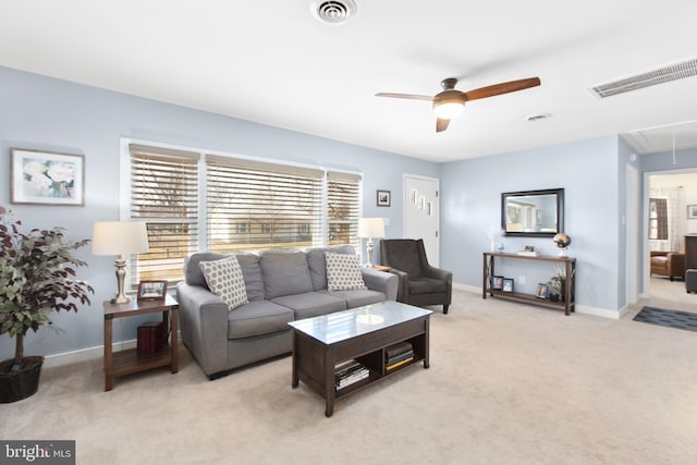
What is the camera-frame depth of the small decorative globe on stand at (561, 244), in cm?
439.5
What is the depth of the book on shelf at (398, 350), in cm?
246.5
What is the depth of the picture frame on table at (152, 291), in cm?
265.8
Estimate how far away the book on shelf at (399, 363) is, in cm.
244.3
